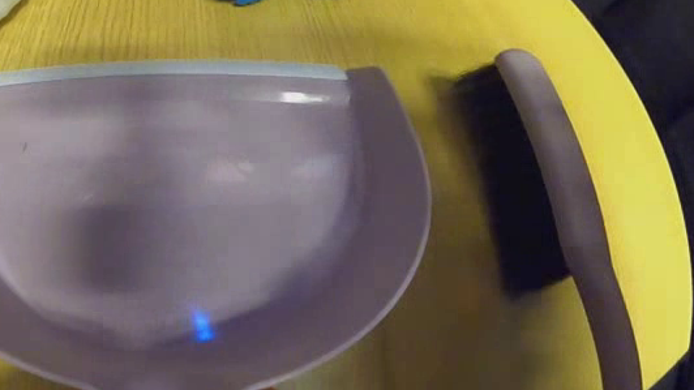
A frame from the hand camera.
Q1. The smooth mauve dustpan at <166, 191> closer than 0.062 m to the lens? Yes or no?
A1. No.

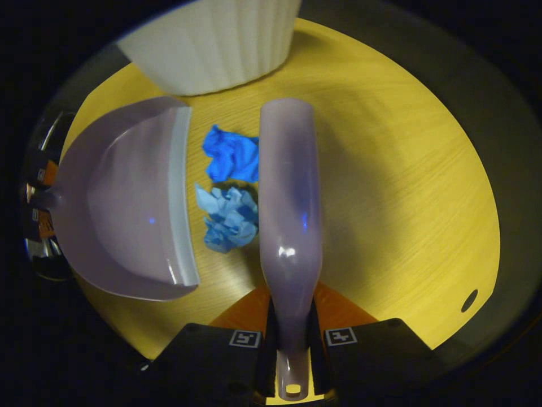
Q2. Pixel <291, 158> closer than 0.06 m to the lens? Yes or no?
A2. No.

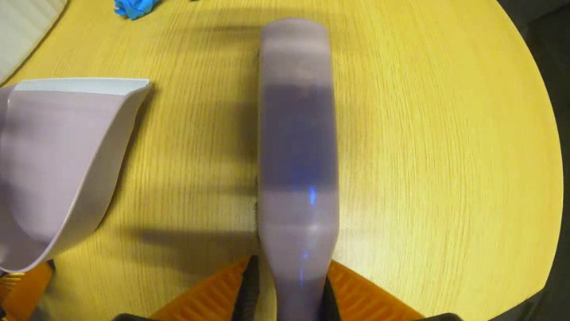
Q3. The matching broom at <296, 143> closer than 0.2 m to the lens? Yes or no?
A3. Yes.

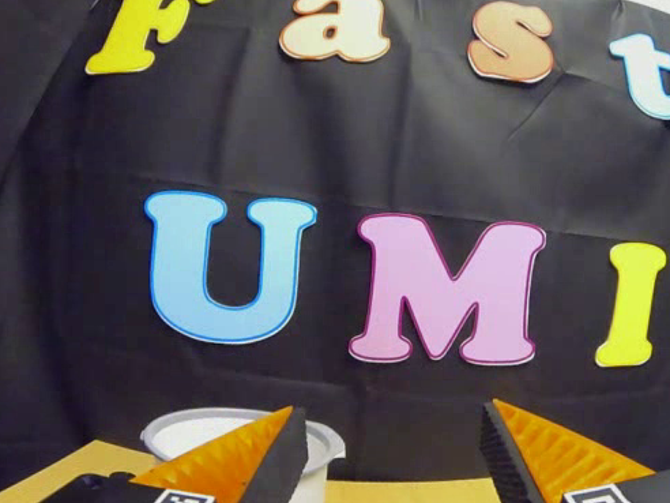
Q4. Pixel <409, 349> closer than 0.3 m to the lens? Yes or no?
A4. No.

